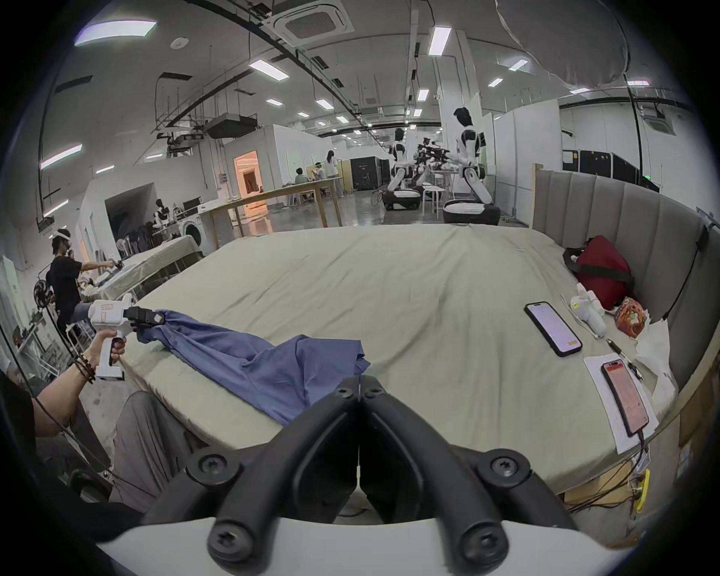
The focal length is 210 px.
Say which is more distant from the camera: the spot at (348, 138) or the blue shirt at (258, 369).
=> spot at (348, 138)
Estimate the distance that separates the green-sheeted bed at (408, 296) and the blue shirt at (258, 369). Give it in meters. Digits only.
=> 0.364
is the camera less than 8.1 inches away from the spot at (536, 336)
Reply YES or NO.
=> NO
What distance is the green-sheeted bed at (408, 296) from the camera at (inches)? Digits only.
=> 19.9
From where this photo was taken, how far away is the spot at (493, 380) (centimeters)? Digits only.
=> 27.2
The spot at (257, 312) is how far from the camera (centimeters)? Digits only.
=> 51.5
